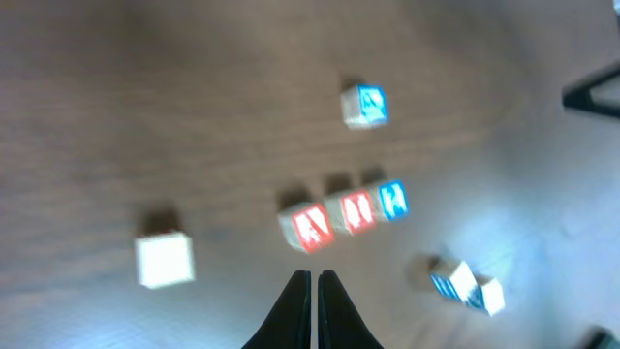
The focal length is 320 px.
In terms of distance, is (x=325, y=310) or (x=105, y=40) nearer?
(x=325, y=310)

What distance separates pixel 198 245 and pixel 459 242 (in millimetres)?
308

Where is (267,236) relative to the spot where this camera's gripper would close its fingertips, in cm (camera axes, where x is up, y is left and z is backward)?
(-2.0, 3.8, -17.9)

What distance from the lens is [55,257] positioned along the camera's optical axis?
0.205 m

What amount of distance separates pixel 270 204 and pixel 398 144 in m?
0.163

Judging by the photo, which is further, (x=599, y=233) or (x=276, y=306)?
(x=599, y=233)

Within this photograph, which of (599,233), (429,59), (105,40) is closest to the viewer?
(105,40)

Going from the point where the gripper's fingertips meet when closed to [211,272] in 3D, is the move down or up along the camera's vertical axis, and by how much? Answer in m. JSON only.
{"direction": "down", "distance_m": 0.045}

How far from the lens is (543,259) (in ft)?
1.564

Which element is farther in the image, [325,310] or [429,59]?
[429,59]

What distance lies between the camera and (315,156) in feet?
0.988

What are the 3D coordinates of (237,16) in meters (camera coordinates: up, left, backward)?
(0.138, 0.065, -0.274)

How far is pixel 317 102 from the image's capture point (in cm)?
30.6

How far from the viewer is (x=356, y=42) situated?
33.4 cm

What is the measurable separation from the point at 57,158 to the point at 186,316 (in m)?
0.144

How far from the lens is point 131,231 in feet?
0.742

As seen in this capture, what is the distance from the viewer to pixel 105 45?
22.6cm

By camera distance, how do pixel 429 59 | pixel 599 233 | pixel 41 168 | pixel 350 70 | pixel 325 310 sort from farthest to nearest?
pixel 599 233 > pixel 429 59 > pixel 350 70 > pixel 41 168 > pixel 325 310

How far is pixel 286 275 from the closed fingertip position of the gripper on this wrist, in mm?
194

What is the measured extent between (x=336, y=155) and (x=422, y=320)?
0.698 ft

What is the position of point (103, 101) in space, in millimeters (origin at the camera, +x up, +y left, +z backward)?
(52, 150, -223)

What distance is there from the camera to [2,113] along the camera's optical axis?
0.197 m

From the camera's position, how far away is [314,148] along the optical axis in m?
0.301

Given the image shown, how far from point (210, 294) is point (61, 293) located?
97 millimetres

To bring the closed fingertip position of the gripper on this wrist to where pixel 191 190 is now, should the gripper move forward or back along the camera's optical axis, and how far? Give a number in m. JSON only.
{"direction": "forward", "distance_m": 0.152}

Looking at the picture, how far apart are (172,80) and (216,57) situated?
4.2 cm

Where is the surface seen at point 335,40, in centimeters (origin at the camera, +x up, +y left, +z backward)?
(13.7, -2.4, -32.1)
